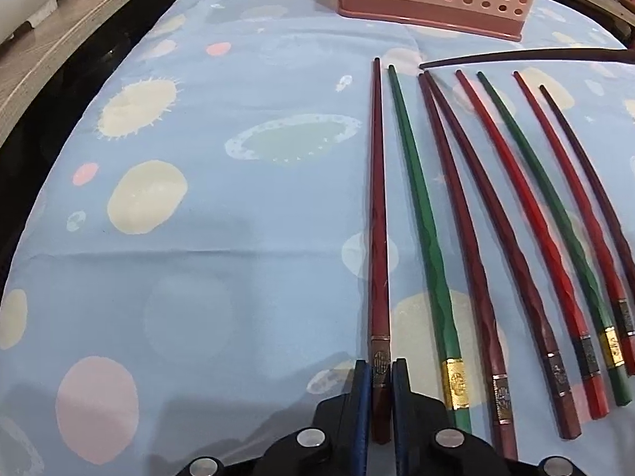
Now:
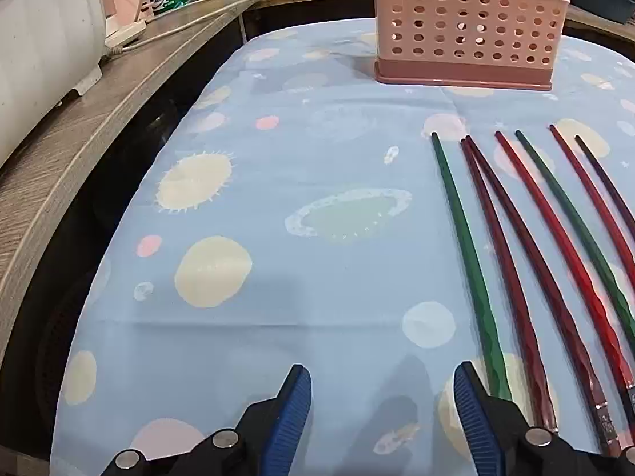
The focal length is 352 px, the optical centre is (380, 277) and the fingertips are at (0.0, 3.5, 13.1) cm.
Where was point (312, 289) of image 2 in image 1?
[248, 213]
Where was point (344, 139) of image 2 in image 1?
[297, 66]
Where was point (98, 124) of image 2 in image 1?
[45, 51]
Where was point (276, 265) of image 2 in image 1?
[212, 188]
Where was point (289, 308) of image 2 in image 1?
[222, 233]
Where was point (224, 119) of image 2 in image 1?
[175, 45]
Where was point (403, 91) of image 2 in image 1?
[364, 25]
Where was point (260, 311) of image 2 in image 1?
[192, 237]
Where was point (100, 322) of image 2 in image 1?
[33, 258]
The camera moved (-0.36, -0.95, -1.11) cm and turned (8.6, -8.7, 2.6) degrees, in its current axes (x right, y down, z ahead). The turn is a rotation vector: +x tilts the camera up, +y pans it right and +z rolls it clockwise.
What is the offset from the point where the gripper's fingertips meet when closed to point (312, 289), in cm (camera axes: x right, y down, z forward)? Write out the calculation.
Same point in image 1: (248, 213)
Lens distortion: too large to triangulate
Depth ≈ 17.4 cm
Right of the camera = (x − centre x) × depth / focal length = (312 − 380) × 17.4 / 352 = -3.4 cm
Down from the camera = (y − centre y) × depth / focal length = (289 − 277) × 17.4 / 352 = 0.6 cm
Offset = (right, down, depth) − fingertips = (-3.4, 0.6, 17.4) − (0.0, 3.5, 13.1) = (-3.4, -2.9, 4.3) cm
Between the fingers? no
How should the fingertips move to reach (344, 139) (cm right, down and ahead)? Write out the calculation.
Same point in image 1: (297, 66)
Lens distortion: too large to triangulate
Depth ≈ 24.4 cm
Right of the camera ≈ -2.7 cm
Down from the camera ≈ -10.2 cm
Offset = (right, down, depth) − fingertips = (-2.7, -10.2, 24.4) − (0.0, 3.5, 13.1) = (-2.7, -13.7, 11.3) cm
Between the fingers? no
